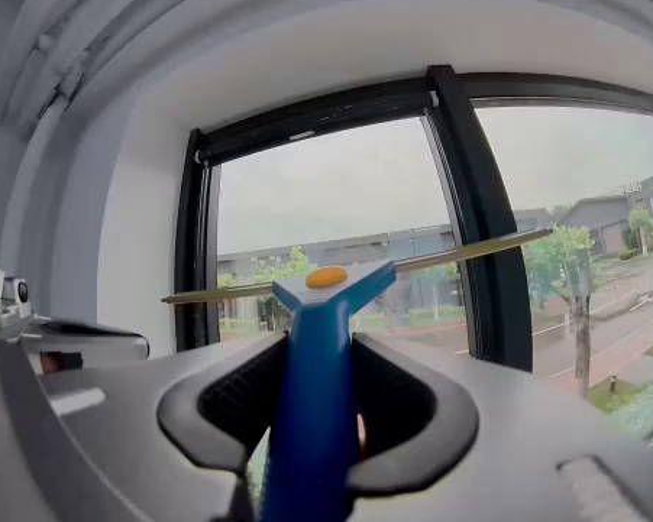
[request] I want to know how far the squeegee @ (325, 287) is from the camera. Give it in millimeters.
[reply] About 121 millimeters.
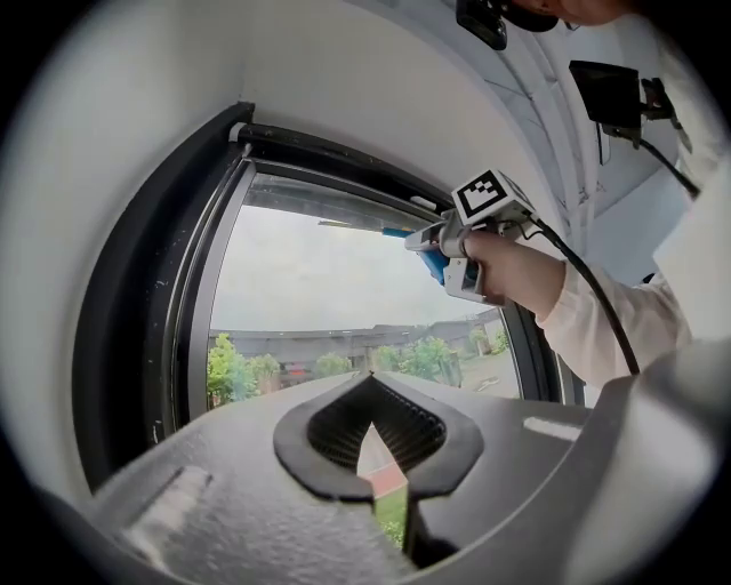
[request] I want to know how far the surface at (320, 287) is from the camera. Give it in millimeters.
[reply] About 288 millimeters.
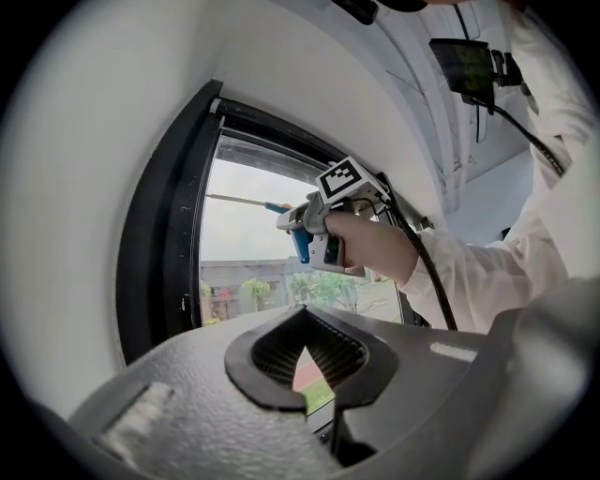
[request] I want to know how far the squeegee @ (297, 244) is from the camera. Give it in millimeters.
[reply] About 248 millimeters.
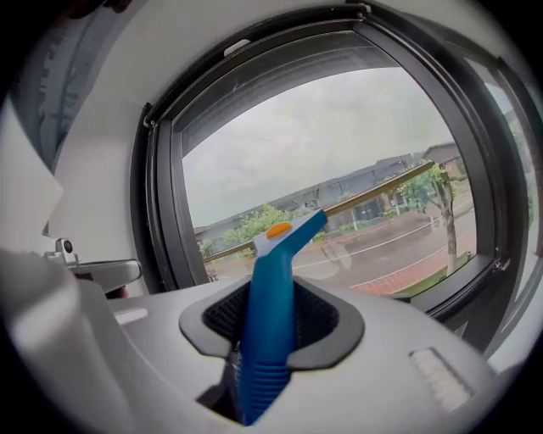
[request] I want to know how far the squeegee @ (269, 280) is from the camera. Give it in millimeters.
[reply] About 78 millimeters.
